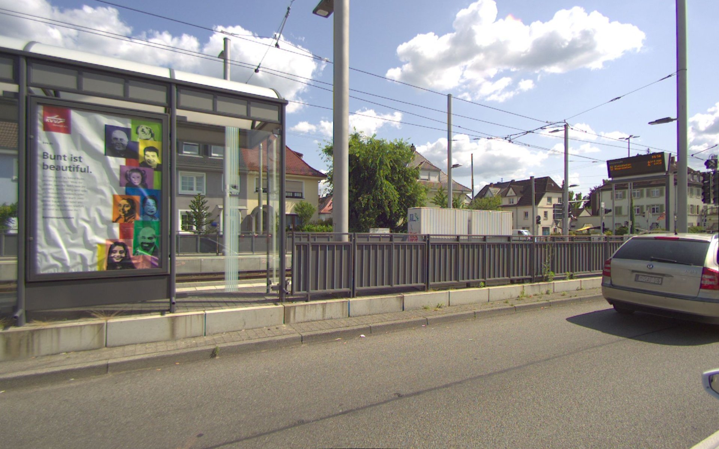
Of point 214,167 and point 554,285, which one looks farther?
point 214,167

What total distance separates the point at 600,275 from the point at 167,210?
6.37 meters

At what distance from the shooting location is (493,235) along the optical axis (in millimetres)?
7335

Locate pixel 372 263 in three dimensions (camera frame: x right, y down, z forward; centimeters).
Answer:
(17, 56, 592)

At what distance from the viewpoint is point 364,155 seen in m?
31.4

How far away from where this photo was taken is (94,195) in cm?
411

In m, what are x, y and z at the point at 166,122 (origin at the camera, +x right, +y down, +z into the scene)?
(-2.34, -1.21, 4.40)

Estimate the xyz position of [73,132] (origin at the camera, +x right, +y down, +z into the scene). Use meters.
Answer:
(-3.14, -0.99, 4.01)

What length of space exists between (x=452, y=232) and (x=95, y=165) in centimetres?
543

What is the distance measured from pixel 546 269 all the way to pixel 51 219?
8515 millimetres

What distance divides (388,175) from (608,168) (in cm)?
2073

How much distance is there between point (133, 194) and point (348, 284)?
3.06 metres

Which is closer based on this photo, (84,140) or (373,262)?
(84,140)

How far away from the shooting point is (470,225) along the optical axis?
7060mm

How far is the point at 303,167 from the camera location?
3325cm

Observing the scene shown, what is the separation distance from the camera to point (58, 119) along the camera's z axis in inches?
155

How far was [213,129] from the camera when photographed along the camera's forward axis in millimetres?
6395

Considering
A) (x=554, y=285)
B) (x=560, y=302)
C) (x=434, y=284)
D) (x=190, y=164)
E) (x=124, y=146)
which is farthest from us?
(x=190, y=164)

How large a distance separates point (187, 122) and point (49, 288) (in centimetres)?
328

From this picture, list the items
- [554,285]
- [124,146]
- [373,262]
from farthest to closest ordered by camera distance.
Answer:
[554,285]
[373,262]
[124,146]

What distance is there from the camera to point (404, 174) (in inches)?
1321

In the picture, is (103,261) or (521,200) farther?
(521,200)

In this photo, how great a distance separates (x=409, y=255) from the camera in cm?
628
